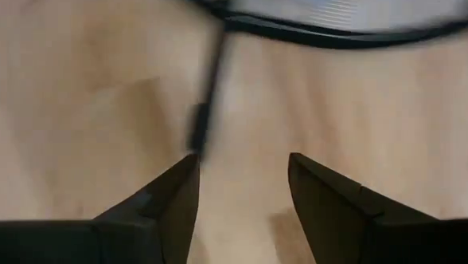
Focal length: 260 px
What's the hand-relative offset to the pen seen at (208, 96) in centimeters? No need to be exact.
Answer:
2 centimetres left, 1 centimetre up, 6 centimetres forward
